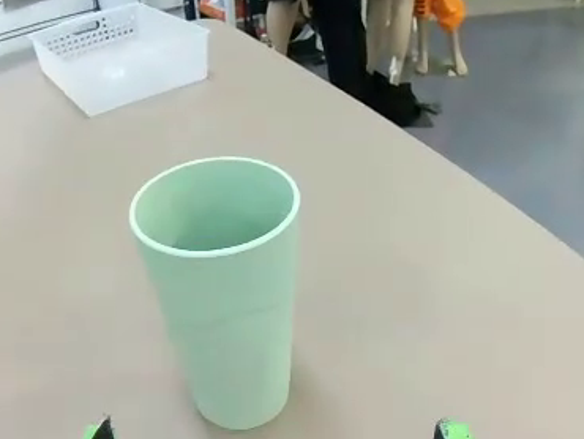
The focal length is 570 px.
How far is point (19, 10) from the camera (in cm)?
339.0
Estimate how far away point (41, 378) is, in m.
0.405
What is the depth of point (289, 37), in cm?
248.6
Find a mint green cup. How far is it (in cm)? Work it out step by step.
Position in the image: (215, 218)
Edge pixels: (157, 290), (294, 294)
Size in the image = √((294 - 157)² + (294 - 290)²) = 137 px
Physical size ≈ 7.2 cm
Distance = focal length · physical size / size in the image = 570 · 7.2 / 137 = 30.0 cm
